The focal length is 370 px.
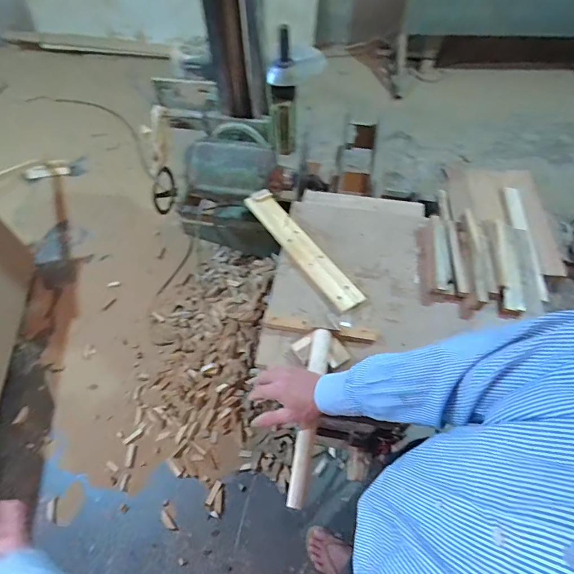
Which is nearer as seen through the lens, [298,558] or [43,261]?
[298,558]

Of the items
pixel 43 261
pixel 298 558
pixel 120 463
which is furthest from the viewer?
pixel 43 261

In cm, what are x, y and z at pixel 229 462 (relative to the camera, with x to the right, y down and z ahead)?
(-22.7, 69.0, 145.3)

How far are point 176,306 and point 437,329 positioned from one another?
1309 millimetres

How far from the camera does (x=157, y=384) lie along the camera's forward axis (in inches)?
62.42

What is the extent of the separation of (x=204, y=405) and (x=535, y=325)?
1349 mm

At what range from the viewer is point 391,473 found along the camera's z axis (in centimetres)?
52.0

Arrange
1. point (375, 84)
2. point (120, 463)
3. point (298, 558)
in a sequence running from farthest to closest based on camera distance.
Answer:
point (375, 84) → point (120, 463) → point (298, 558)

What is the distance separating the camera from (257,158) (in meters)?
1.182

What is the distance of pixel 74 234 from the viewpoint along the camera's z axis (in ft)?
7.364

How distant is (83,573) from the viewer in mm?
1277

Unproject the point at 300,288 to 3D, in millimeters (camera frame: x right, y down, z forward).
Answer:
(31, 5, 878)

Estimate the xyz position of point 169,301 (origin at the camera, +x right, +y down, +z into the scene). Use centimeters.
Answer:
(-60.7, 7.7, 191.0)

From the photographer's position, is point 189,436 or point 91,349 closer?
point 189,436

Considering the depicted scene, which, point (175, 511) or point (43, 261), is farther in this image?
point (43, 261)

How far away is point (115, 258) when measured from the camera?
204.0 cm

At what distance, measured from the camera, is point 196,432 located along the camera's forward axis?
149.3cm

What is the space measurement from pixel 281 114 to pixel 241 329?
82.5 centimetres

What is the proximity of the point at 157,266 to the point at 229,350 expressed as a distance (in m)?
0.764

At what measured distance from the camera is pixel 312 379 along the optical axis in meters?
0.695

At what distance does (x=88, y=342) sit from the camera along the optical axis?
1.737 meters

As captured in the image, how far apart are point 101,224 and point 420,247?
6.739 ft

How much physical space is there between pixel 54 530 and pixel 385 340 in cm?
142.5
